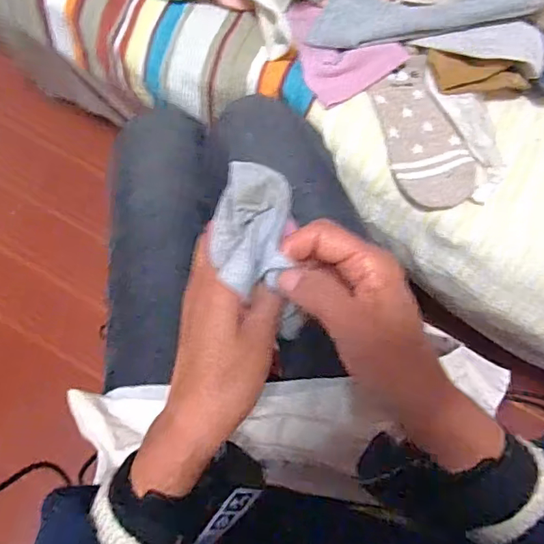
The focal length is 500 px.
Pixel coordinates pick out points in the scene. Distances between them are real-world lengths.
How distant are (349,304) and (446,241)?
0.791ft

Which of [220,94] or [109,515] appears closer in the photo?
[109,515]

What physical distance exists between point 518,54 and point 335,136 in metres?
0.177

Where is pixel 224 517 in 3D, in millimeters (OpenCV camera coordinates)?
(-30, 146, 335)

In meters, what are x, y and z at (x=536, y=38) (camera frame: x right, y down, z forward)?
(0.232, -0.206, 0.417)

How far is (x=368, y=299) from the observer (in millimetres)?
282

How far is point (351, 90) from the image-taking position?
445 mm

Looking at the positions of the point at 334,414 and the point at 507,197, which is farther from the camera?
the point at 507,197

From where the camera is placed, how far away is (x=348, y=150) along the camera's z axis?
1.508 ft

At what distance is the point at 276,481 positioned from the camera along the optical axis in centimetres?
39.2

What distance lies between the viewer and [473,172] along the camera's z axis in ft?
1.509

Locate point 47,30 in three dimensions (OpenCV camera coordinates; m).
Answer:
(-0.239, -0.256, 0.487)

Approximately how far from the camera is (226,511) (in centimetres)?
33.4

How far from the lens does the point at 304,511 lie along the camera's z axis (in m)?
0.383

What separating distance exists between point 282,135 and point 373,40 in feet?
0.426

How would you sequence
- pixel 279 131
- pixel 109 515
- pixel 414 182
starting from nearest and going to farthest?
pixel 109 515
pixel 279 131
pixel 414 182

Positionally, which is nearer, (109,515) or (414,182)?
(109,515)

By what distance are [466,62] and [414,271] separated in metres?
0.215

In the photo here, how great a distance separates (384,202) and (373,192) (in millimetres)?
15

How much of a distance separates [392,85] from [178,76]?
21.0cm

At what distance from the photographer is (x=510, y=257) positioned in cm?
47.6

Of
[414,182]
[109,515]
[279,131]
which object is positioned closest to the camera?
[109,515]

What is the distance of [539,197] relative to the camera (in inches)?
18.56
